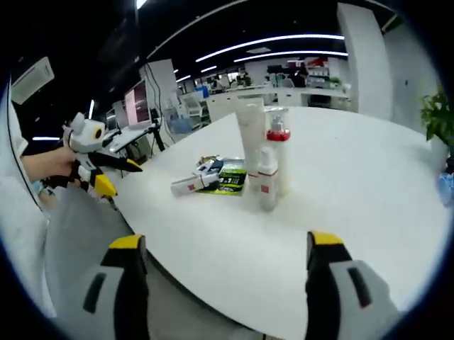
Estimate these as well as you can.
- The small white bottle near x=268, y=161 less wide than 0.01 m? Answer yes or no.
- no
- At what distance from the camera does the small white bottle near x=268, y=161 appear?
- Depth: 21.4 cm.
